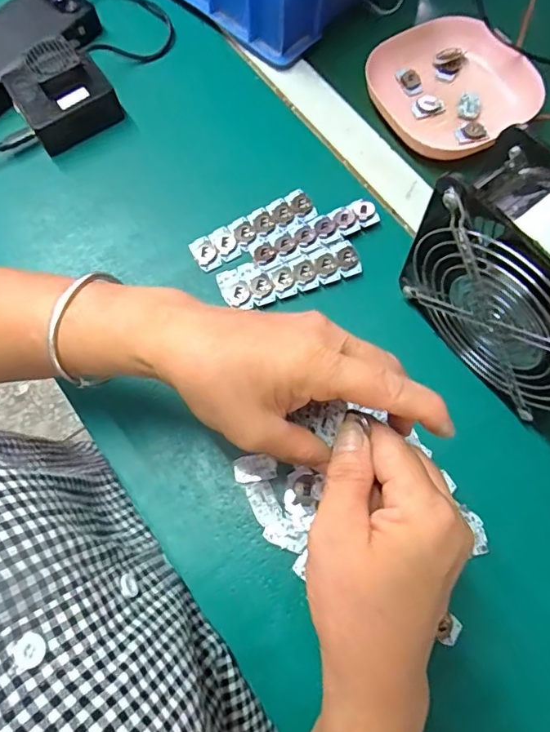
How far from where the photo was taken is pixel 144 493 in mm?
362

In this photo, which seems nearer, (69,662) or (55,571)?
(69,662)

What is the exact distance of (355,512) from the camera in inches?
8.88

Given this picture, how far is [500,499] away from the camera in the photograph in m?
0.360

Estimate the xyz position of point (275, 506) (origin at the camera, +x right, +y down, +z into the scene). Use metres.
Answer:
(0.001, 0.098, 0.354)

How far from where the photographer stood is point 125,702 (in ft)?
0.705

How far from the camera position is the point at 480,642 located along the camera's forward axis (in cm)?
33.0

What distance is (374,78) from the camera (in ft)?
1.518

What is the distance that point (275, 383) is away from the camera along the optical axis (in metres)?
0.233

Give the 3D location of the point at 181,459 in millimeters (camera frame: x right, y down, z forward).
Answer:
(-68, 68, 371)

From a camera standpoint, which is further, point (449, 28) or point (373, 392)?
point (449, 28)

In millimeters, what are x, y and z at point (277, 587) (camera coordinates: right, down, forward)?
(2, 148, 340)

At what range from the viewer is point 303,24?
1.519 feet

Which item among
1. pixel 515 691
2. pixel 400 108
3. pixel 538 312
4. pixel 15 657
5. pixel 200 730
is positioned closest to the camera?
pixel 15 657

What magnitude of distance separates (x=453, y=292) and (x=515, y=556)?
0.185 metres

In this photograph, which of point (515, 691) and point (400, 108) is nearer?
point (515, 691)

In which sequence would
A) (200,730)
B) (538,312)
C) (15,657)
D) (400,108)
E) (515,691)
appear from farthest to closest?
(400,108) > (515,691) > (538,312) > (200,730) > (15,657)

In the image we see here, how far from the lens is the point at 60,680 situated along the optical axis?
0.689 feet

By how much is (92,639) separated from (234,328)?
0.513ft

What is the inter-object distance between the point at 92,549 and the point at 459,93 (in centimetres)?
48.3

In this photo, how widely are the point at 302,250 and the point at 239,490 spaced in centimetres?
19.3

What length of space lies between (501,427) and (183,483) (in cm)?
23.4

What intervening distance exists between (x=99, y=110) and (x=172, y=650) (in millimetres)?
419
